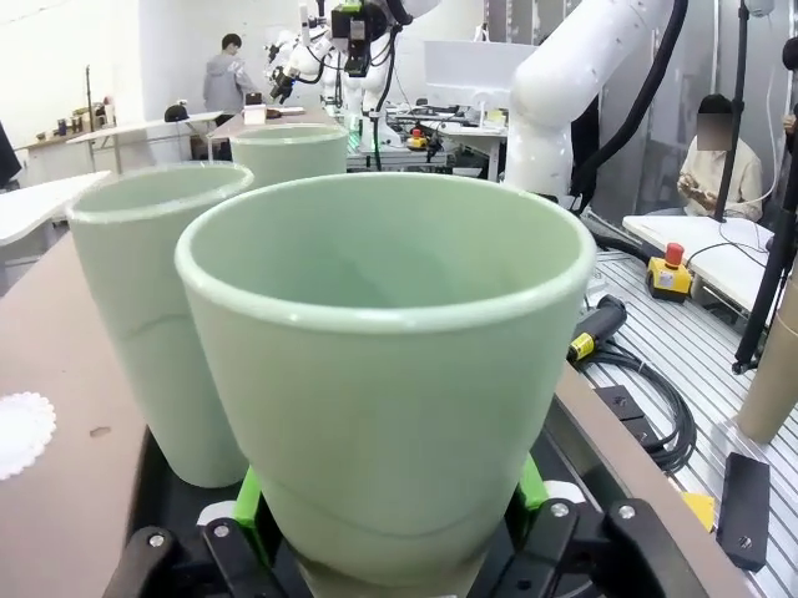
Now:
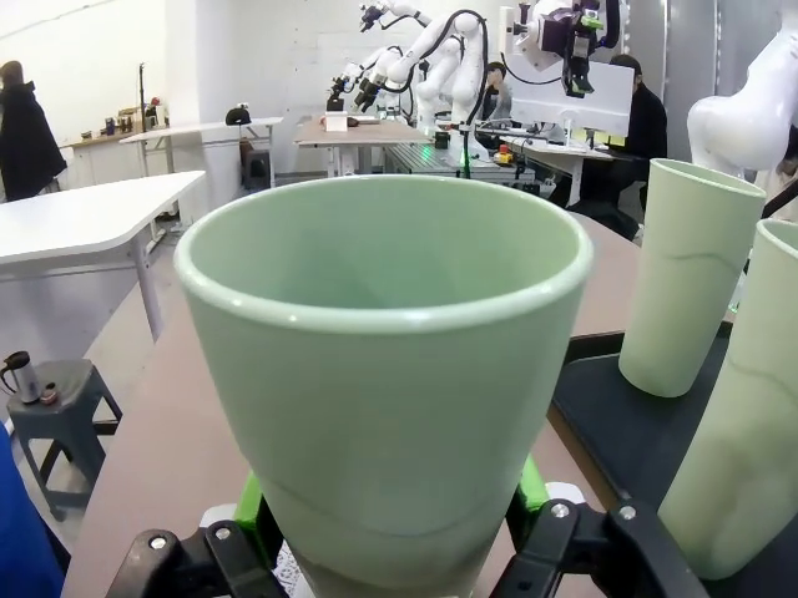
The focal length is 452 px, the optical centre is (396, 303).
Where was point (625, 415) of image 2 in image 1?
hidden
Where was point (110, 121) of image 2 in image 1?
[62, 122]
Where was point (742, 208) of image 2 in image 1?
[275, 157]
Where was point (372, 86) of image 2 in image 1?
[287, 79]
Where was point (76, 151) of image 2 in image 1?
[31, 152]
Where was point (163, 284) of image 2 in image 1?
hidden
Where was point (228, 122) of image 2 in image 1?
[167, 119]
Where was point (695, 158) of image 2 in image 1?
[512, 123]
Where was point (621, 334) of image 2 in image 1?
hidden
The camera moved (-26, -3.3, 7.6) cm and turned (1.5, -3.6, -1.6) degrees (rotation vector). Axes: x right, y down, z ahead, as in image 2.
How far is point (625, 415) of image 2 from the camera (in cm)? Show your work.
In image 1: hidden, so can't triangulate
Estimated depth ≈ 27.0 cm
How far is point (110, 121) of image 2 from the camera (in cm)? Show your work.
In image 1: (62, 122)
Lens distortion: too large to triangulate
Estimated depth ≈ 325.6 cm
